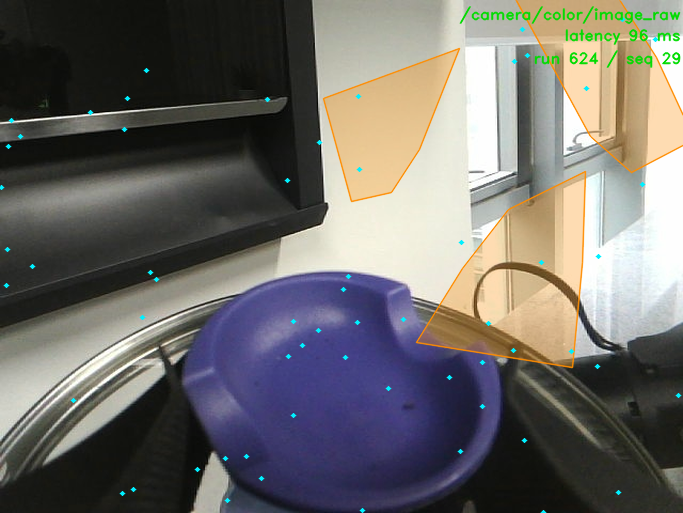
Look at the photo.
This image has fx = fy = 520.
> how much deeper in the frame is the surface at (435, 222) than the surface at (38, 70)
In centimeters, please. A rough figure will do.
around 45 cm
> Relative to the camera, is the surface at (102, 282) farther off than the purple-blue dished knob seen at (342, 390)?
yes
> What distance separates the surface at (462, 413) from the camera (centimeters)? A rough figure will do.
around 10 cm
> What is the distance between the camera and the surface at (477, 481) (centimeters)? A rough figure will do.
around 11 cm
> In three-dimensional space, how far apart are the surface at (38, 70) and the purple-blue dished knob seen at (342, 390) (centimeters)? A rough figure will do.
around 36 cm
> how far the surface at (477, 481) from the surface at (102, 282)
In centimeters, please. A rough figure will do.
around 34 cm
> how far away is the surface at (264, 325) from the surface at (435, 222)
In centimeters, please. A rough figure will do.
around 71 cm
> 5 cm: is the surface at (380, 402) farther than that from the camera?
yes
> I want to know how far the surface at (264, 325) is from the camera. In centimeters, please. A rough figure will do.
around 12 cm
